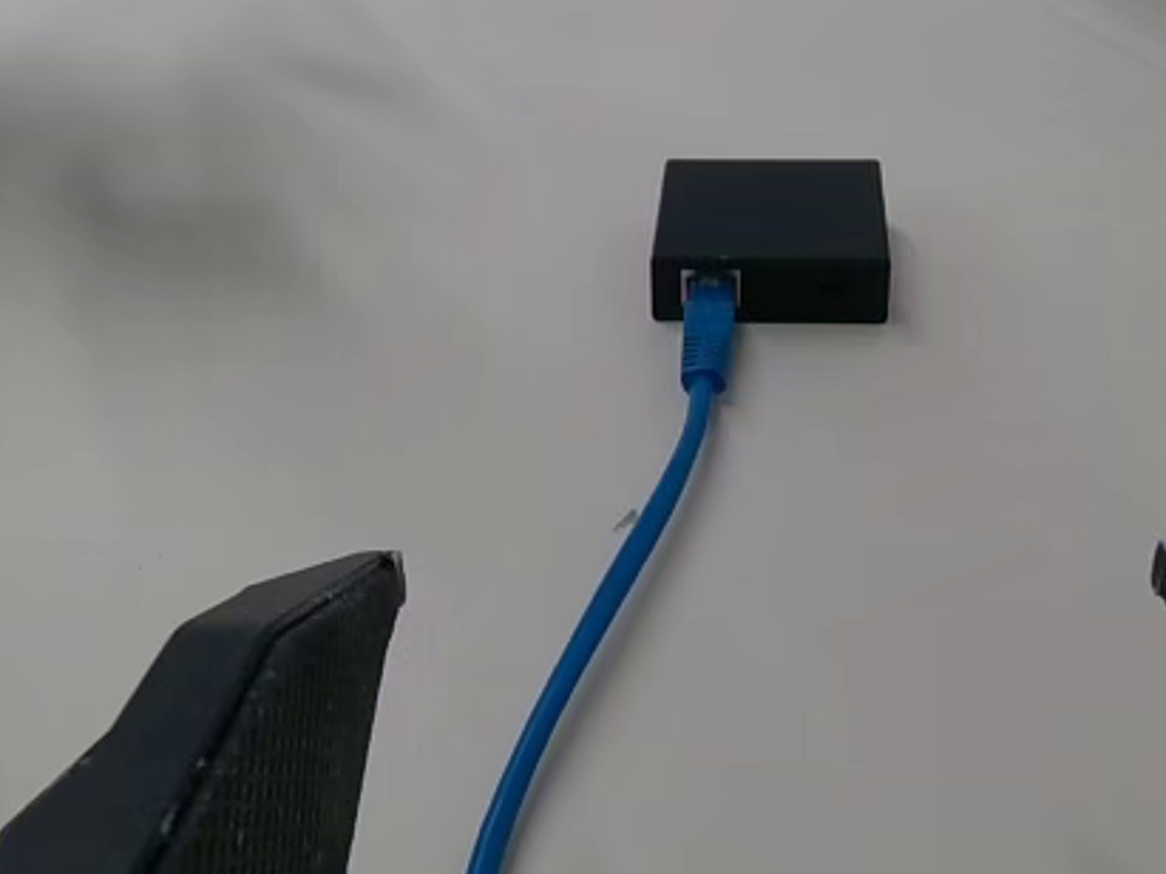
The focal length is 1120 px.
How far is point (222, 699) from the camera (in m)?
0.069
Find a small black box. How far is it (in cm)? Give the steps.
Pixel: (792, 228)
Opposite edges: (656, 241), (886, 241)
Apparent size = 886 − 656 = 230 px
Physical size ≈ 5.2 cm
Depth = focal length × physical size ÷ apparent size = 1120 × 5.2 ÷ 230 = 25.3 cm
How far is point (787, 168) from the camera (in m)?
0.280
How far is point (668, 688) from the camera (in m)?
0.193
